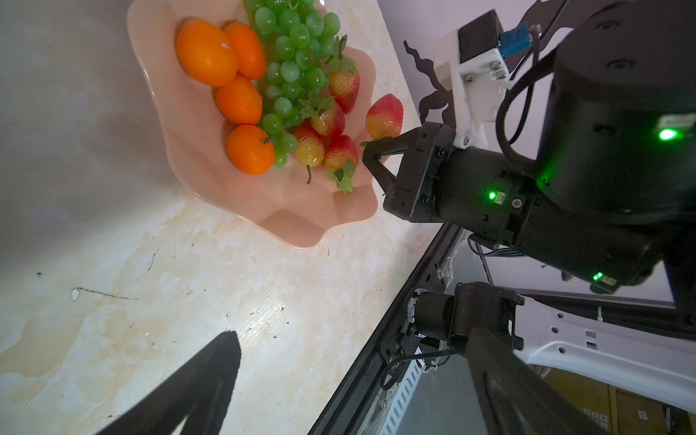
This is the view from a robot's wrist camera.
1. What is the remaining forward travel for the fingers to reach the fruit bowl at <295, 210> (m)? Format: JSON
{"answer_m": 0.157}
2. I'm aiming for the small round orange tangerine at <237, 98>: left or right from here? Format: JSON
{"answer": "left"}
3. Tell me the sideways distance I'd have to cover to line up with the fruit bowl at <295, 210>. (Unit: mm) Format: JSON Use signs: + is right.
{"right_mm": -55}
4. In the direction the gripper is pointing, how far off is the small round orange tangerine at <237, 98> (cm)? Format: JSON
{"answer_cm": 16.9}
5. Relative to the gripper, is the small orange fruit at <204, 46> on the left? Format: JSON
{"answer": true}
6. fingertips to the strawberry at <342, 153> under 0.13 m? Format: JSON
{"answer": false}
